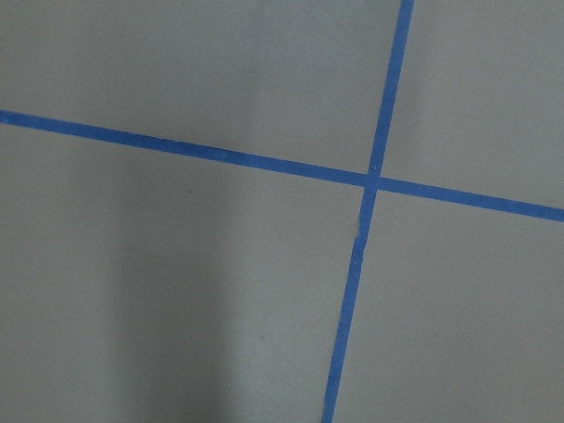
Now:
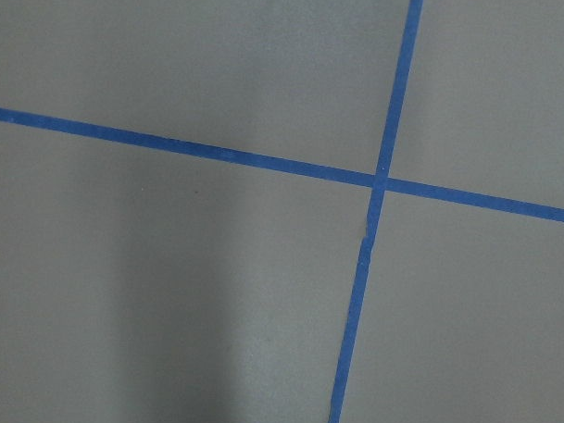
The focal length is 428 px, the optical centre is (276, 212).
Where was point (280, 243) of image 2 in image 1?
[273, 243]
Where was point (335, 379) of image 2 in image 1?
[329, 377]
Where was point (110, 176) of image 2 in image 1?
[104, 176]
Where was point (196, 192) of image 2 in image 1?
[190, 192]
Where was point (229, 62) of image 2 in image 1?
[222, 63]
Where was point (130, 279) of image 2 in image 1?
[124, 278]
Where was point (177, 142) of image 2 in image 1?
[170, 142]
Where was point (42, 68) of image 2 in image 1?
[36, 70]
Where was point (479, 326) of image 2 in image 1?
[471, 324]
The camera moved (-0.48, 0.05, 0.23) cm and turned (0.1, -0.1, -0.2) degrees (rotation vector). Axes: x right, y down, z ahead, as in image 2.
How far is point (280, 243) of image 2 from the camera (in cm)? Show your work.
Same point in image 1: (273, 243)
Lens distortion: small
Corrected for the turn = (273, 243) rotated by (-0.1, 0.1, 0.2) degrees = (274, 244)
Shift in x = 274 - 280 = -6 px, too small to triangulate
Depth ≈ 33.8 cm
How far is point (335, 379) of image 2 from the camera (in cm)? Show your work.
Same point in image 1: (329, 377)
Lens distortion: small
Corrected for the turn = (329, 377) rotated by (-0.1, 0.1, 0.2) degrees = (329, 378)
Shift in x = 329 - 335 = -6 px, too small to triangulate
Depth ≈ 34.6 cm
